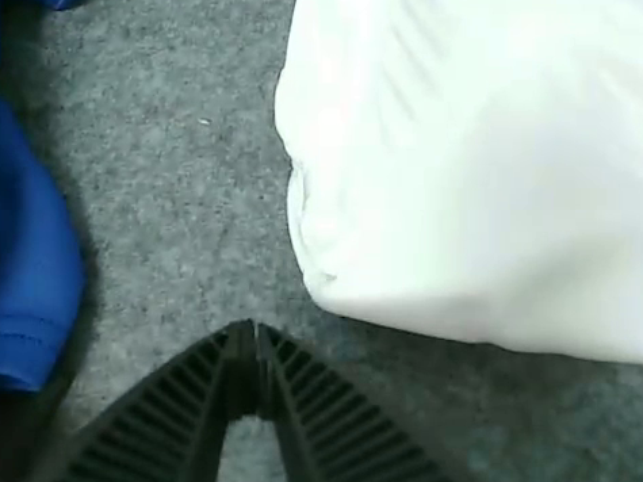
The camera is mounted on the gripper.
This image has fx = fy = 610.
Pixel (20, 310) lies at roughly 0.16 m from the camera.
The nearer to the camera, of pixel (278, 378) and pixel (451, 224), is pixel (278, 378).
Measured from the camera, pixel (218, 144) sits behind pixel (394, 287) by 0.05 m.
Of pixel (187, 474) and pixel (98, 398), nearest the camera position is pixel (187, 474).
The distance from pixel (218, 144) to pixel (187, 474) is 0.12 m.
